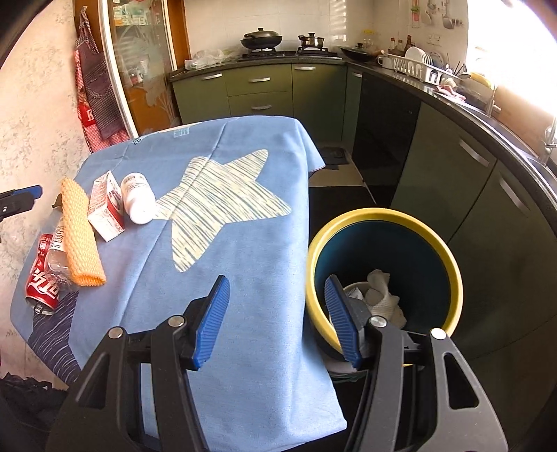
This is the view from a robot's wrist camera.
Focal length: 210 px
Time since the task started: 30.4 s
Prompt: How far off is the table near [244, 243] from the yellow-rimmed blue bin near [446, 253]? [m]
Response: About 0.286m.

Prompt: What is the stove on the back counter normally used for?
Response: Cooking food

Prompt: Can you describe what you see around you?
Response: I see a kitchen with green cabinets, a dark countertop and a stove with cookware on it. In front of me is a table covered with a blue cloth that has a large pale star on it, with several packaged items grouped at its left side. To the right is a round, open container with some pale crumpled material inside.

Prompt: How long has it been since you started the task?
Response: 30.4 seconds

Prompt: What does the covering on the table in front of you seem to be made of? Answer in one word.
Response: Fabric

